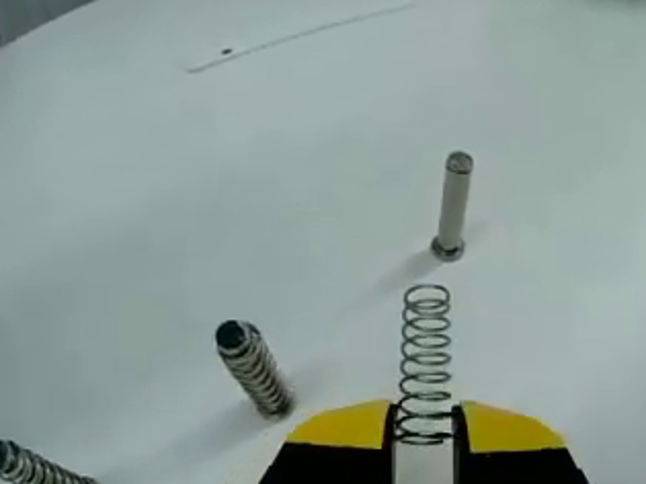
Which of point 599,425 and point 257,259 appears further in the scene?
point 257,259

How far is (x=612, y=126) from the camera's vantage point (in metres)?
0.271

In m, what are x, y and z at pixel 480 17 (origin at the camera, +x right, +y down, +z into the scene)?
(0.176, -0.267, 0.437)

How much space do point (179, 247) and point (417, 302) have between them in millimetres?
135

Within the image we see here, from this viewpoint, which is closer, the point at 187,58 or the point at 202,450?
the point at 202,450

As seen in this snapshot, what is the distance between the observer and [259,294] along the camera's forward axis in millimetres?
211

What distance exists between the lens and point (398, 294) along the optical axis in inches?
7.89

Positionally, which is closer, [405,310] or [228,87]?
[405,310]

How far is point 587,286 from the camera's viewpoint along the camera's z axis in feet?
0.609

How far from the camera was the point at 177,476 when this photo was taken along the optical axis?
0.155 meters

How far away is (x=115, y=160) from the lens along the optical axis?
306 millimetres

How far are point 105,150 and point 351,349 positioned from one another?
0.262m

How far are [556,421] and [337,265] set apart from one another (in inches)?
4.98

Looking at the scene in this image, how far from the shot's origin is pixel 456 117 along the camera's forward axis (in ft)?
0.959

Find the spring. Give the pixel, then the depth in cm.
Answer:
(425, 355), 17.7 cm

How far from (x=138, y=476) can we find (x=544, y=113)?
1.136ft

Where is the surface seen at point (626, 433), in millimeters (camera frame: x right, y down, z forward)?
(118, 84, 134)

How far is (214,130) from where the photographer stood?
31.4cm

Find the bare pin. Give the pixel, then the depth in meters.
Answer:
(454, 206), 0.186 meters
